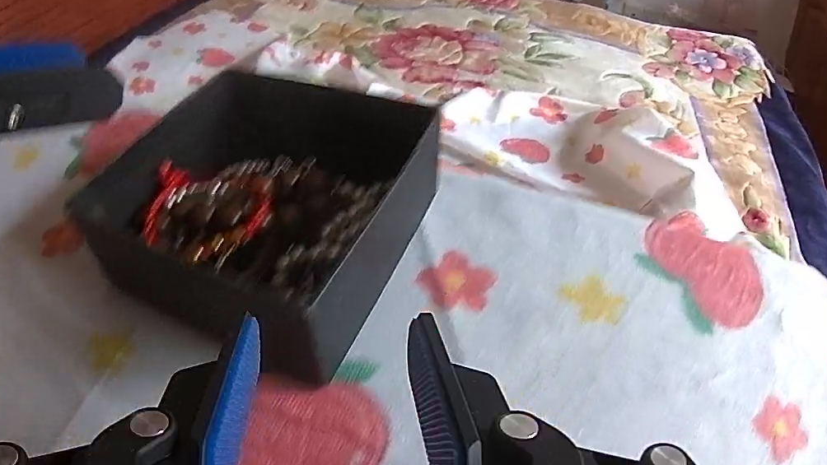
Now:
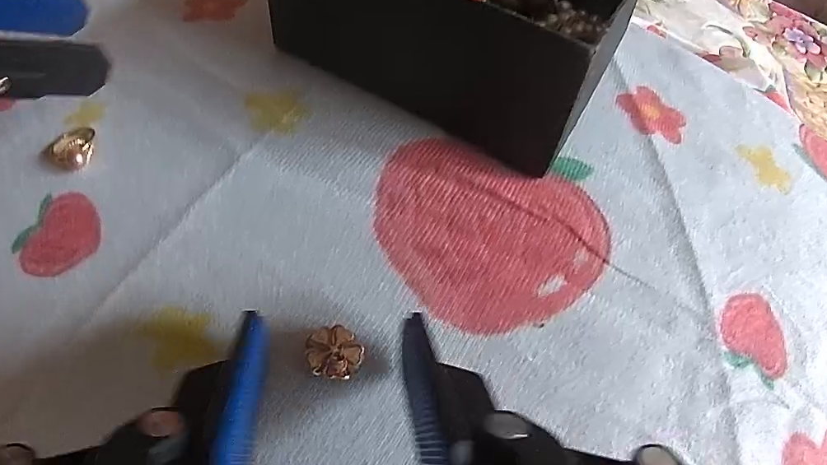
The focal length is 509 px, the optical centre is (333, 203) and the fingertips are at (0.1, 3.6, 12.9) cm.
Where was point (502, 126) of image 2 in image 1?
[274, 355]
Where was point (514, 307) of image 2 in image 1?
out of view
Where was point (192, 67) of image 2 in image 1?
[49, 309]
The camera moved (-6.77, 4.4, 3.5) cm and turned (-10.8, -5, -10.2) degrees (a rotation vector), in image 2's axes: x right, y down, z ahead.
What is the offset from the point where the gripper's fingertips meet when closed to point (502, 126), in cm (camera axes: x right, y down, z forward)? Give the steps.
Same point in image 1: (274, 355)
Lens distortion: small
Without the rotation = (274, 355) rotated by (10.8, 5, 10.2) degrees = (303, 246)
Disparity in x = 303 − 502 = -199 px
Pixels from centre = 303 − 333 = -30 px
Depth = (focal length × move right − pixels from centre × move ahead) / disparity = (509 × (-6.77) − (-30) × 3.5) / (-199) = (-3445.93 − (-105)) / (-199) = -3340.93 / (-199) = 16.8 cm
Right of the camera ≈ 5.9 cm
Down from the camera ≈ -2.7 cm
From the fingertips = (right, down, depth) − fingertips = (5.9, -2.7, 16.8) − (0.1, 3.6, 12.9) = (5.8, -6.3, 3.9) cm
Between the fingers? no
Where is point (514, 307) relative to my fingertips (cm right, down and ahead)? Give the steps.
Same point in image 1: out of view, so can't triangulate
Depth ≈ 13.8 cm
Right of the camera ≈ 5.2 cm
Down from the camera ≈ 3.0 cm
From the fingertips = (right, down, depth) − fingertips = (5.2, 3.0, 13.8) − (0.1, 3.6, 12.9) = (5.1, -0.6, 0.9) cm
Between the fingers? no
